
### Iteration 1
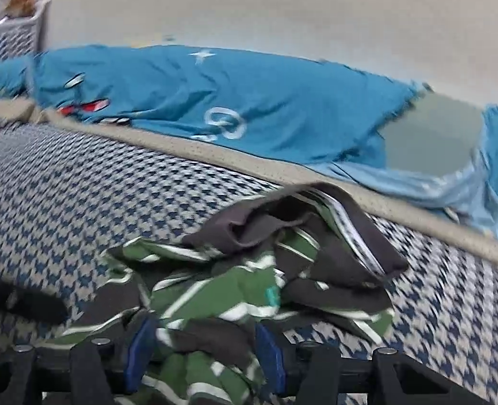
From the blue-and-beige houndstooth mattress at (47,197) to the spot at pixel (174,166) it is 18.9cm.
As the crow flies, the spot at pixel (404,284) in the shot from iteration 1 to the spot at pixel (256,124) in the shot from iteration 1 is 31.9cm.

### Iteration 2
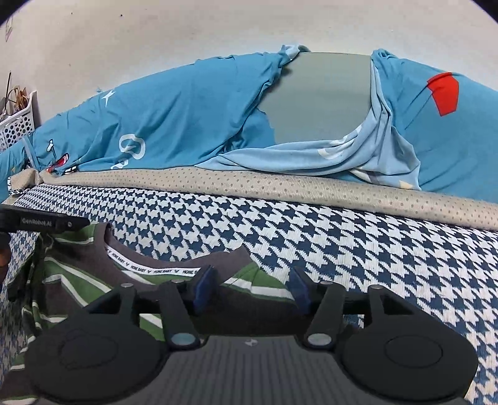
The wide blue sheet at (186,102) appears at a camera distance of 28.8cm.
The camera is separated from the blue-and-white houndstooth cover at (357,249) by 18.5cm.
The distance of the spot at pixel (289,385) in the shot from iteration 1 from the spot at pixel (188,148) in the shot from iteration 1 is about 50.2cm.
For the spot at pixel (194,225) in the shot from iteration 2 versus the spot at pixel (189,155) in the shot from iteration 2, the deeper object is the spot at pixel (189,155) in the shot from iteration 2.
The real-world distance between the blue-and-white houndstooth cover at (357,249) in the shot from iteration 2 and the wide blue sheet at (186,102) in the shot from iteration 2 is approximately 28.0cm.
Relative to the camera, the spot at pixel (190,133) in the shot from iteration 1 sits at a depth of 57.2cm.
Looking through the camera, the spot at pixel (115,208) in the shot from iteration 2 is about 29.7cm away.
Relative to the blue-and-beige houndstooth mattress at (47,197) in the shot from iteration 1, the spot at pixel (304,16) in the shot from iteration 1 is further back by 10.6cm.
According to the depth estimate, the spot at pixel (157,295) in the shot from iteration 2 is 8.1cm from the camera.
